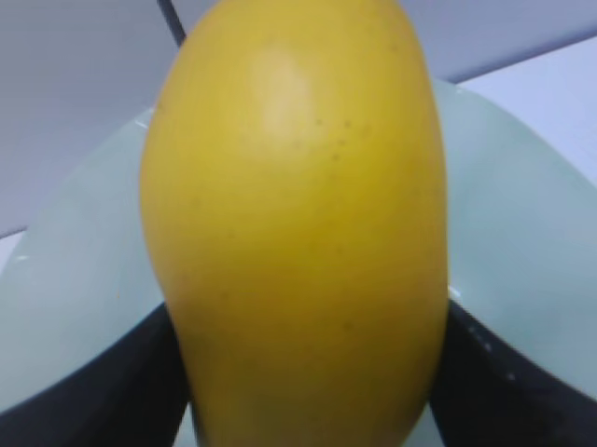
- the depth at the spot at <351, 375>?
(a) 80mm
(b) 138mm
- (a)
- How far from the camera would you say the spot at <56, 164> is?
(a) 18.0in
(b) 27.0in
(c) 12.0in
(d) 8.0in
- (d)
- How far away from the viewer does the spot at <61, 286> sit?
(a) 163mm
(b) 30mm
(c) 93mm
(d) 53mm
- (a)
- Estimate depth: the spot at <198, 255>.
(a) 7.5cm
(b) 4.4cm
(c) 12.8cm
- (a)
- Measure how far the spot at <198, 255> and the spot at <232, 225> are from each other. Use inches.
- 0.4in
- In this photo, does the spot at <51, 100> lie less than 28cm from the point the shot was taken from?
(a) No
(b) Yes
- (b)
